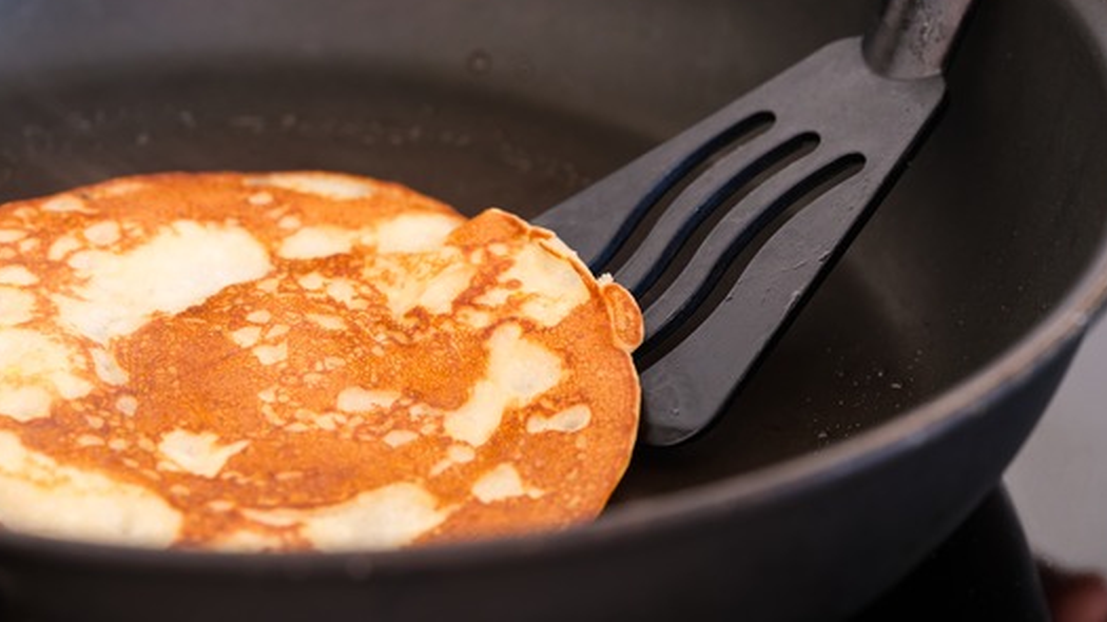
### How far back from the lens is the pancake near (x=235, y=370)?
~474 millimetres

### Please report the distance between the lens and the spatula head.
~494 millimetres

